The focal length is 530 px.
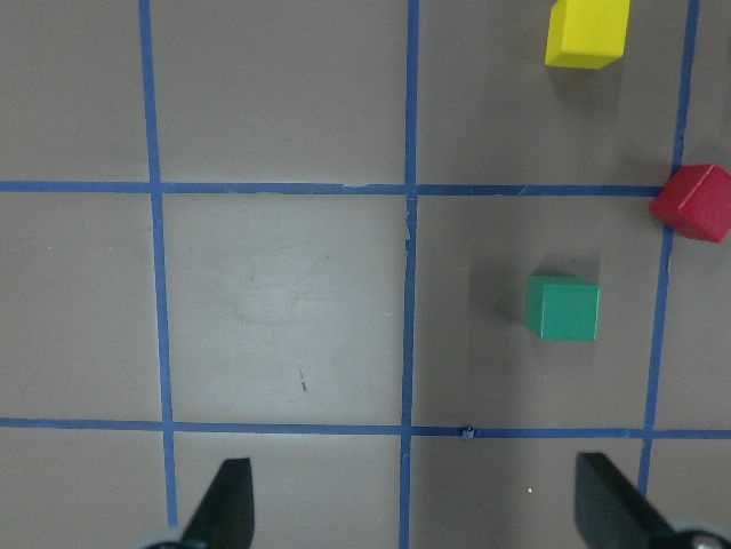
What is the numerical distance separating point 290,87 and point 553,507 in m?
0.490

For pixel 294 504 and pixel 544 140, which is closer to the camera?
pixel 544 140

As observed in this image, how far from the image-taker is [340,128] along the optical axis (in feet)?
1.590

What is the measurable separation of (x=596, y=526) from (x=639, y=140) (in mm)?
439

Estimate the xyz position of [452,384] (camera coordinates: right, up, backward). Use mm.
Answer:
(82, -110, -524)

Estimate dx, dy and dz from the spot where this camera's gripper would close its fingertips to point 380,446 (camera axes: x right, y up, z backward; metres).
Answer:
(-0.001, -0.117, -0.376)

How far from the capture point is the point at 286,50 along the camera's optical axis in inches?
18.66

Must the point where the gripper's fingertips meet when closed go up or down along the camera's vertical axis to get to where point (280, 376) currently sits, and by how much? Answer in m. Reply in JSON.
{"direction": "down", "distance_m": 0.044}

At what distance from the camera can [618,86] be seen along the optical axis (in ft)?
1.553

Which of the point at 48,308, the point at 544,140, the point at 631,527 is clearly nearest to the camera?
the point at 631,527

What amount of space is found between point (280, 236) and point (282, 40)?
0.576 ft

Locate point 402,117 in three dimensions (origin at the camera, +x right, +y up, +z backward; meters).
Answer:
(0.029, 0.142, -0.482)

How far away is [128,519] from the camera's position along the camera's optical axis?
55.7 cm

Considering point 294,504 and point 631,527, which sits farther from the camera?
point 294,504

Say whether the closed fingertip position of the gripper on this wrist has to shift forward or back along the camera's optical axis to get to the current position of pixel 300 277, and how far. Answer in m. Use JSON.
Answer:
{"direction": "forward", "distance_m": 0.349}

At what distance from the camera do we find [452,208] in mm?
495

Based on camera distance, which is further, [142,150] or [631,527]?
[142,150]

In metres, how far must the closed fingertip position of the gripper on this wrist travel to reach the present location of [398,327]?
0.355

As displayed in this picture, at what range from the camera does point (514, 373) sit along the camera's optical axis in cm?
52.0

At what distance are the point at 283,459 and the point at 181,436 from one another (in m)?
0.107

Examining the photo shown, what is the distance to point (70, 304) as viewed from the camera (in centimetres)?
51.8

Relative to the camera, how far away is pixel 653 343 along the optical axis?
1.681 feet

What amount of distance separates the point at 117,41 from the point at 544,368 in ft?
1.650

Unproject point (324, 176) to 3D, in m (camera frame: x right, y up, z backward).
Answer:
(-0.042, 0.090, -0.493)

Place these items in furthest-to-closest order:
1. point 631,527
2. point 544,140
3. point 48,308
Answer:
point 48,308 > point 544,140 > point 631,527

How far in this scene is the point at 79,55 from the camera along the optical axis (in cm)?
47.8

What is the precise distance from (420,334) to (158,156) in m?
0.300
